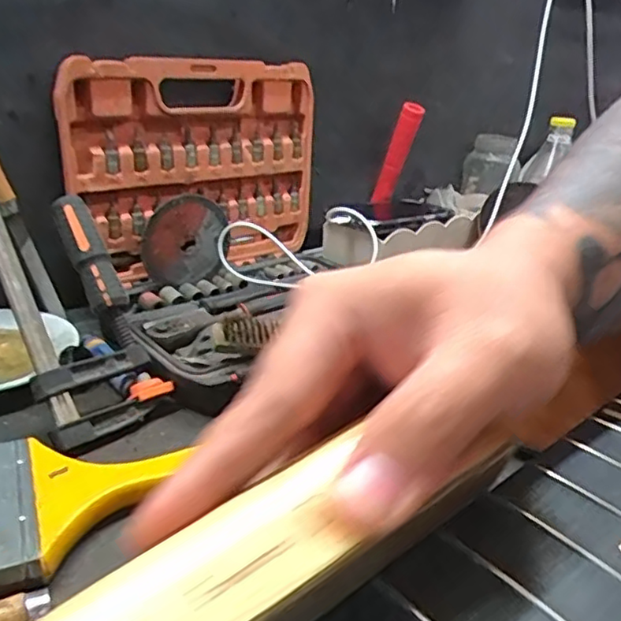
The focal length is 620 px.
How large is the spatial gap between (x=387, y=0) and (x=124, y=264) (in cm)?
38.9

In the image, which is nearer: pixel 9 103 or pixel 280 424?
pixel 280 424

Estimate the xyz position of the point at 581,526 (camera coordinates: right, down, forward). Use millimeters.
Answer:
(79, 63, 179)

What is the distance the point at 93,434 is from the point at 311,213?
0.382 m

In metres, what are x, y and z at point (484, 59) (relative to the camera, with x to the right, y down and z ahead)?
(0.227, -0.327, 0.803)

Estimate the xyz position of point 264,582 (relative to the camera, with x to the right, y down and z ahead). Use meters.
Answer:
(-0.010, 0.058, 0.130)

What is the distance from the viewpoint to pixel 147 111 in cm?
52.3

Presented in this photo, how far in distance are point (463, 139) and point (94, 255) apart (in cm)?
57.5

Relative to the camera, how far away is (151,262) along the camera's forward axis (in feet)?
1.797

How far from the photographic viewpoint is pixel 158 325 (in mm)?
495

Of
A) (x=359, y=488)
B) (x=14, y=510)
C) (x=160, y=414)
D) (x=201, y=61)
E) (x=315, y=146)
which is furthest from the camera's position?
(x=315, y=146)

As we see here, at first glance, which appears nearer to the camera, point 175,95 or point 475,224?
point 175,95

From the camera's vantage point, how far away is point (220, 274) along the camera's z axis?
1.938 ft

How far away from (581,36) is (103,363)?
83.8 centimetres

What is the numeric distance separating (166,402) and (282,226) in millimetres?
292

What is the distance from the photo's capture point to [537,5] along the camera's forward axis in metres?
0.827

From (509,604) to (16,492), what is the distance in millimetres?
258

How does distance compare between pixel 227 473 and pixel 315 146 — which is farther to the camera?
pixel 315 146

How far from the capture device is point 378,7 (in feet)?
2.127

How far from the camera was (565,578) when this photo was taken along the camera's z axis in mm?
162

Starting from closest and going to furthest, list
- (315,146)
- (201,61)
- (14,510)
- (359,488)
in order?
(359,488)
(14,510)
(201,61)
(315,146)

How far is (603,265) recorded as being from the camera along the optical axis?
0.235m

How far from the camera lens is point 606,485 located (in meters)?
0.194
